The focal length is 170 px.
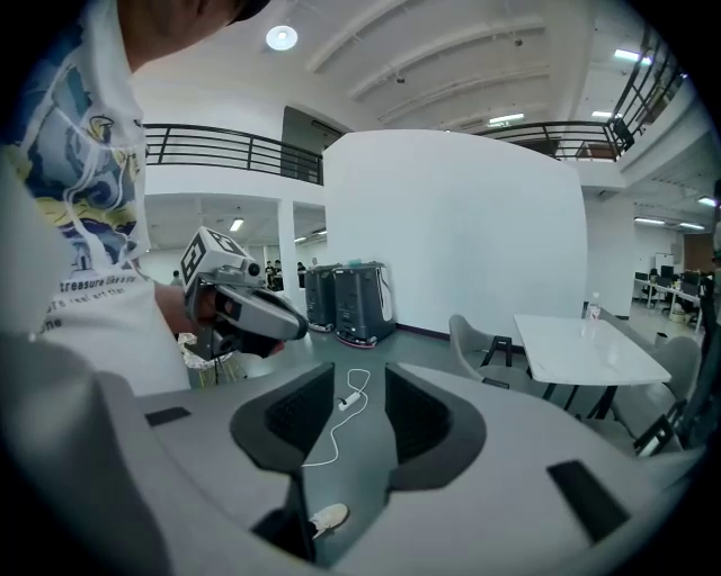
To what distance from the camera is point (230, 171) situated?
211.7 cm

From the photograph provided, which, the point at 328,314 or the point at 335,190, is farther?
the point at 335,190

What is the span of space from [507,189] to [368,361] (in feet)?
8.115

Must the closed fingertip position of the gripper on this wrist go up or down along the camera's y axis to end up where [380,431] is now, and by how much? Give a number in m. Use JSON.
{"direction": "down", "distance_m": 0.974}

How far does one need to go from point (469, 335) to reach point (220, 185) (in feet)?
12.006

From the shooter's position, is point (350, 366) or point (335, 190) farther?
point (335, 190)

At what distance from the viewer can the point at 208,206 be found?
2.640 m

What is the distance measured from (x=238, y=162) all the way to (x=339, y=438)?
158.38 inches

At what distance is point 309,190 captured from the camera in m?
3.204

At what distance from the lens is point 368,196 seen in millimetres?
2642

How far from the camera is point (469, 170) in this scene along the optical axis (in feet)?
5.217

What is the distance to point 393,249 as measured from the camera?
8.158 feet

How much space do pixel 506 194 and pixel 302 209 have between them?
382.6 cm

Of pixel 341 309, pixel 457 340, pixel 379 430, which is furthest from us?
pixel 341 309

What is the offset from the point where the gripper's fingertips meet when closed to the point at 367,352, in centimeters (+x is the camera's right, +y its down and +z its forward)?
(11.1, 79.6, 190.1)

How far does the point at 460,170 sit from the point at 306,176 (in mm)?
3192

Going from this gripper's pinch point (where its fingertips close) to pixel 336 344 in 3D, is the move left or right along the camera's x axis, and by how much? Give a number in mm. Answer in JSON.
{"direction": "left", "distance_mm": 311}

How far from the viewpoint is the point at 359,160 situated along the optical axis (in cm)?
265.6

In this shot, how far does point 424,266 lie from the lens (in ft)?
7.225

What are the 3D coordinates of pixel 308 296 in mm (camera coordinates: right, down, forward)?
(-875, 215, 2835)

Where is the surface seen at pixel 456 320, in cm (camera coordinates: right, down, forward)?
(56.4, 21.0, 89.6)

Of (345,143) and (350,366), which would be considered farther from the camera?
(345,143)

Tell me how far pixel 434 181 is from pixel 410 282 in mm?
1414

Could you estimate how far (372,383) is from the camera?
1.472m

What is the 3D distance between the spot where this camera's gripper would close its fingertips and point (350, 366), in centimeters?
186.3

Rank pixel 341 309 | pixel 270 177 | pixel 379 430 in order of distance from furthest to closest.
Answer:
pixel 270 177
pixel 341 309
pixel 379 430

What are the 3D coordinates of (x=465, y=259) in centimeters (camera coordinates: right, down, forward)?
(126.6, -29.3, 182.3)
